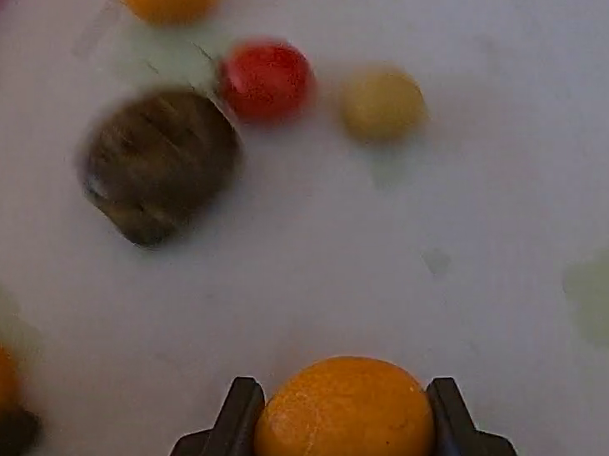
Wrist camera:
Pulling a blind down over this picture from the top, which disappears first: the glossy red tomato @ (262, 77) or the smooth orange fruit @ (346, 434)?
the glossy red tomato
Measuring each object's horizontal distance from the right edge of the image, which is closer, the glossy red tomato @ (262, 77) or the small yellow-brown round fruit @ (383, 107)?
the small yellow-brown round fruit
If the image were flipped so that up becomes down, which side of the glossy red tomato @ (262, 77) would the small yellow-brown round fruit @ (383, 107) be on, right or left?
right
